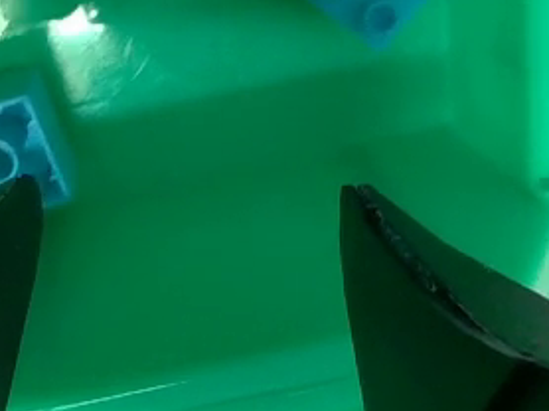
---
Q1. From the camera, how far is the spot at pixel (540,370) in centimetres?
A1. It's roughly 6.5 cm from the lens.

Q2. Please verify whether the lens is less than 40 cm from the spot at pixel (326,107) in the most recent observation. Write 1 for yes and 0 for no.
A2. 1

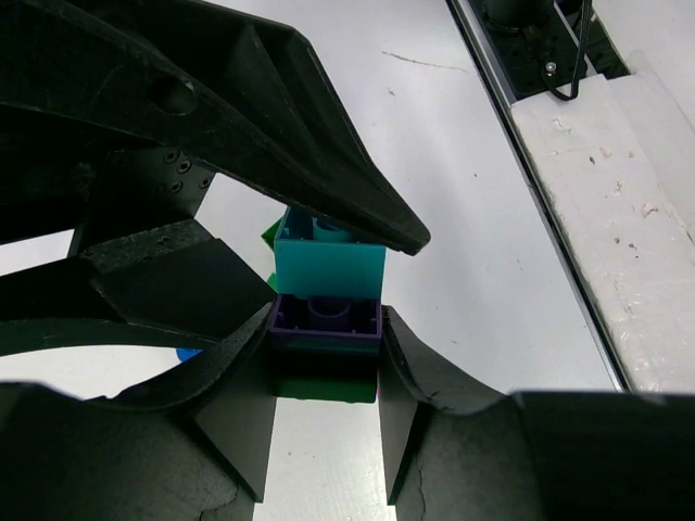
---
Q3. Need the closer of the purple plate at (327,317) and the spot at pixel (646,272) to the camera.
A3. That's the purple plate at (327,317).

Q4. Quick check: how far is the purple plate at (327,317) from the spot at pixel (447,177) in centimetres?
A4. Looks like 33.1 cm.

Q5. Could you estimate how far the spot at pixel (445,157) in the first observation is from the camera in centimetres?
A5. I'd say 21.5 cm.

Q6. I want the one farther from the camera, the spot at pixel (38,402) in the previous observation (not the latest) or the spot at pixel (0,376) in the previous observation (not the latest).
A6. The spot at pixel (38,402) in the previous observation (not the latest) is farther.

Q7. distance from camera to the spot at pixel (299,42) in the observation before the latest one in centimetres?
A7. 21.0 cm or so.

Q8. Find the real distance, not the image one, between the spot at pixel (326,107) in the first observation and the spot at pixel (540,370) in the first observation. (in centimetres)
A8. Looks like 16.2 cm.

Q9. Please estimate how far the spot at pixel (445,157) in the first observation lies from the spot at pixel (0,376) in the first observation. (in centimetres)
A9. The distance is about 13.3 cm.

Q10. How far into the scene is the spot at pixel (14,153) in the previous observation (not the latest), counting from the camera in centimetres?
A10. I'd estimate 19.1 cm.

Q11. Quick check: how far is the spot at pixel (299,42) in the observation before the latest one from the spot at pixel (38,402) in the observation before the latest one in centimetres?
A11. Around 11.2 cm.

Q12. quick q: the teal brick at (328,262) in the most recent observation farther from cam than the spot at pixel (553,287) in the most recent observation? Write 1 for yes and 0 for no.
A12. 0

